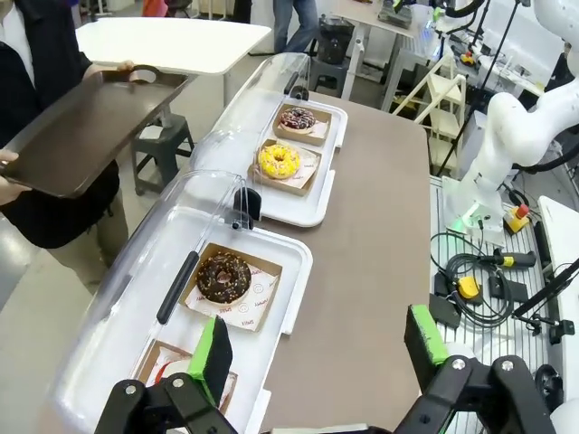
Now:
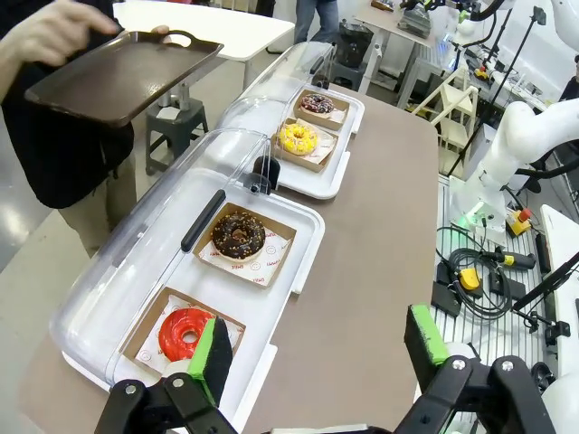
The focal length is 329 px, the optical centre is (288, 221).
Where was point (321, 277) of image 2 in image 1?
[312, 312]
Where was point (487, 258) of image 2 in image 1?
[485, 262]
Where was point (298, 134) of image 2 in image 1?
[278, 156]
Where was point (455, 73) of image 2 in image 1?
[441, 62]
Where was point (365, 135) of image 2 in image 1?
[350, 147]
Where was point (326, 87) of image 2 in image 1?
[305, 98]
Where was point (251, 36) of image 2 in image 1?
[226, 47]
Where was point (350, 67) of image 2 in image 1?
[333, 64]
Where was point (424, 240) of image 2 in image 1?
[418, 258]
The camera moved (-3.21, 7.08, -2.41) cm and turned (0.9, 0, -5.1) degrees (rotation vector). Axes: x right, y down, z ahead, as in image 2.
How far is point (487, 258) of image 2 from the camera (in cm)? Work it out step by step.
In image 1: (485, 262)
Lens distortion: too large to triangulate
Depth ≈ 84.4 cm
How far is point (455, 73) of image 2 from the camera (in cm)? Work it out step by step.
In image 1: (441, 62)
Lens distortion: too large to triangulate
Depth ≈ 174.6 cm
